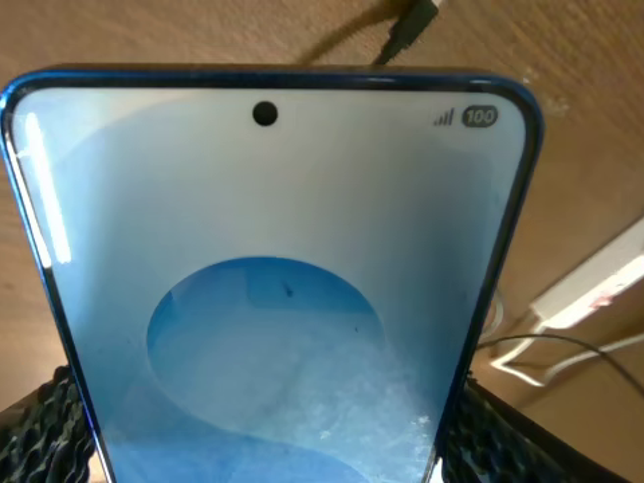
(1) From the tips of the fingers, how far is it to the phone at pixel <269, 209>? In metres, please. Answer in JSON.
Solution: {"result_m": 0.047}
